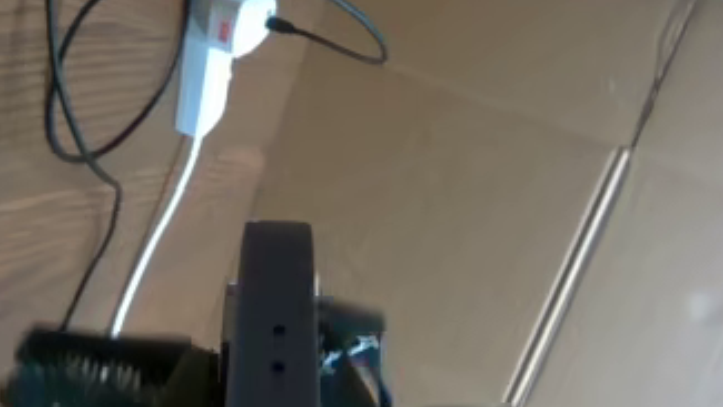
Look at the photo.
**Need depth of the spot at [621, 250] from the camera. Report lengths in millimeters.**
1029 millimeters

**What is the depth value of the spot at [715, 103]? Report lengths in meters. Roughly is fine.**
0.99 meters

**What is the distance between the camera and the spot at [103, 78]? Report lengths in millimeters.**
463 millimeters

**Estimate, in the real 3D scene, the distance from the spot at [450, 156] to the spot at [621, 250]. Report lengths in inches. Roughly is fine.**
10 inches

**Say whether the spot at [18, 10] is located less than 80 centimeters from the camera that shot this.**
yep

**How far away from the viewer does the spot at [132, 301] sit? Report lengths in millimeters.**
709 millimeters

